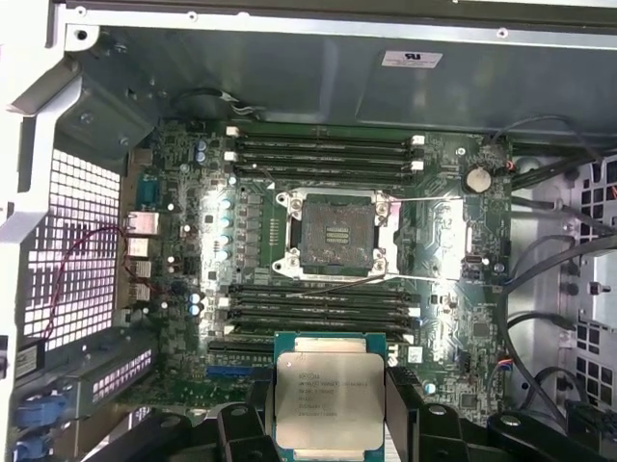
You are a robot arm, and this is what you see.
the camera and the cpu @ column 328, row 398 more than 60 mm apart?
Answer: yes
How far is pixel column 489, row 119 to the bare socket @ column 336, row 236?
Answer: 148 mm
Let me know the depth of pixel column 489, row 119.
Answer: 292 mm
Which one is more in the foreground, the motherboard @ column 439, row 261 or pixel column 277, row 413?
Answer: pixel column 277, row 413
